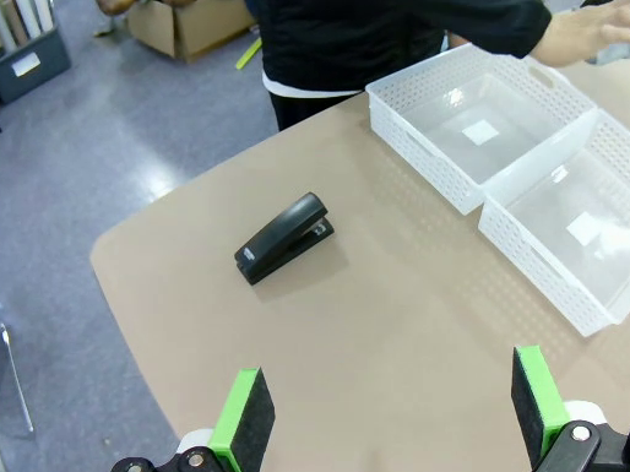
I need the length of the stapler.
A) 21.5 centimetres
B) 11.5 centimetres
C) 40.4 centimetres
B)

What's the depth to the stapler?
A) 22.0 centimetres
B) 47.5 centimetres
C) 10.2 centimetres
B)

